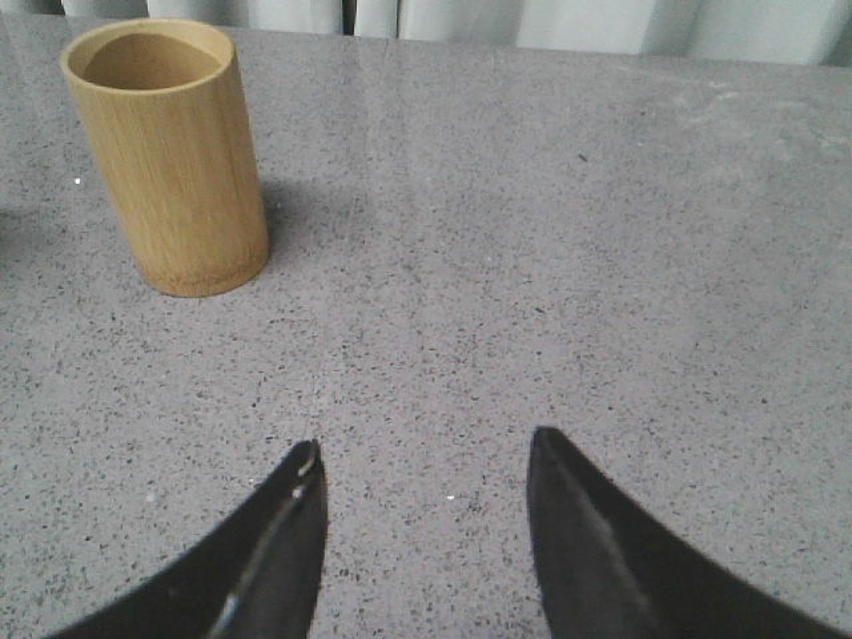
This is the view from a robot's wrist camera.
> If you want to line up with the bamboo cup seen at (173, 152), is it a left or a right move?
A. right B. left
B. left
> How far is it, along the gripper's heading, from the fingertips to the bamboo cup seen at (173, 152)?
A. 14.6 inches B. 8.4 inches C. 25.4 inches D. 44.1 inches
B. 8.4 inches
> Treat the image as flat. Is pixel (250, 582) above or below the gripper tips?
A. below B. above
A. below
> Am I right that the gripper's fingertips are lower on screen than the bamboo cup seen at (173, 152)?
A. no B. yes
B. yes
